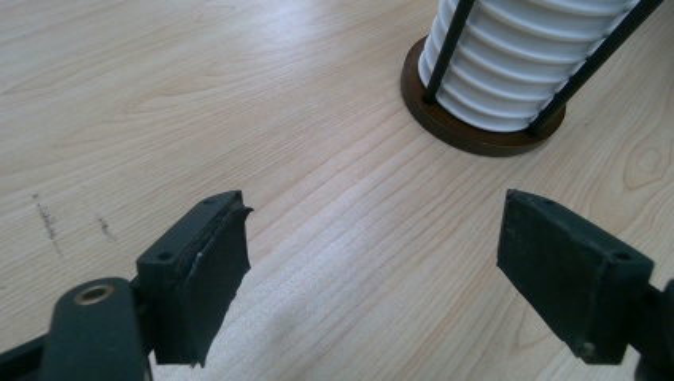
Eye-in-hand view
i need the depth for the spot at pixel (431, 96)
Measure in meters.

Its depth is about 0.202 meters.

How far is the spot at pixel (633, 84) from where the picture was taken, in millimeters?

The depth is 249 millimeters.

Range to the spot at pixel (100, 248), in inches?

6.3 inches or so.

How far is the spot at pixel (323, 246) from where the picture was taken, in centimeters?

17.0 centimeters from the camera.

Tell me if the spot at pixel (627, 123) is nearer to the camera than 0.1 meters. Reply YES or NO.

NO

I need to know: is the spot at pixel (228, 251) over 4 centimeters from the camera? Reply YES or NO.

YES

